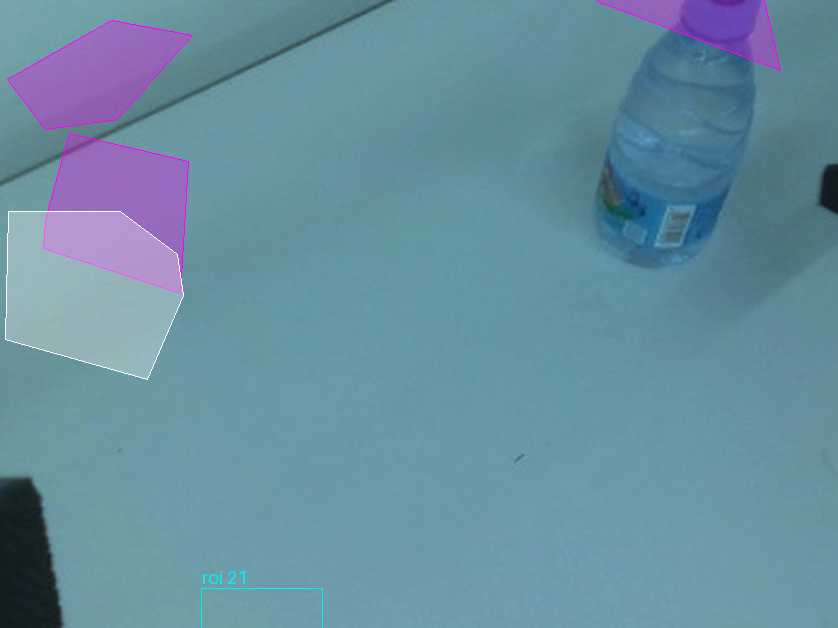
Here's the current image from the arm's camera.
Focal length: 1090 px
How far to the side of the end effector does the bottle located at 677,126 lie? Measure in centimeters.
10.8 right
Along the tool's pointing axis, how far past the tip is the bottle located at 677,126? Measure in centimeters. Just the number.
38.9
